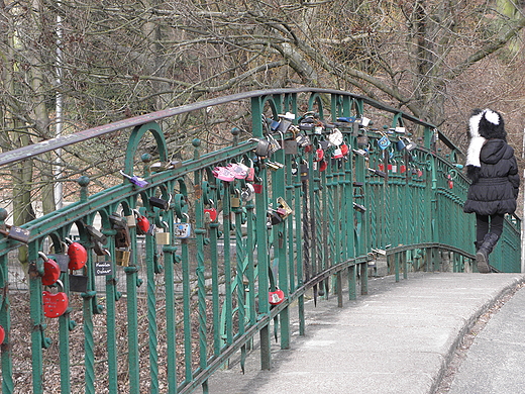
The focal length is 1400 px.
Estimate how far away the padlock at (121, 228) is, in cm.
377.0
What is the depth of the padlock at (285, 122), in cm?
659.4
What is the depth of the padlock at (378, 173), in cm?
1013.4
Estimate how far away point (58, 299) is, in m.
3.259
